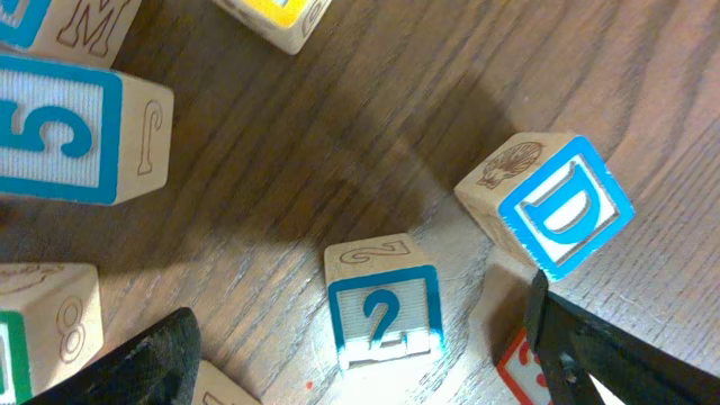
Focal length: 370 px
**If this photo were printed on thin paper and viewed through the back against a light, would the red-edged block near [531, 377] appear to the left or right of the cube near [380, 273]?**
Left

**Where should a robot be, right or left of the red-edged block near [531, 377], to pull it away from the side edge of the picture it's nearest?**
Left

